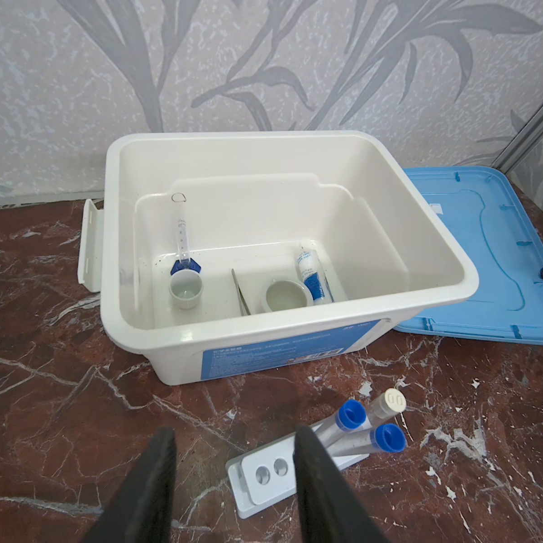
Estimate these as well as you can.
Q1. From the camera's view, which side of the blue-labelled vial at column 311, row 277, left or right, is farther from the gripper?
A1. Right

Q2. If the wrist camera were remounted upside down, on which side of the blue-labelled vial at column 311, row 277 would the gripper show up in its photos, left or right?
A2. Right

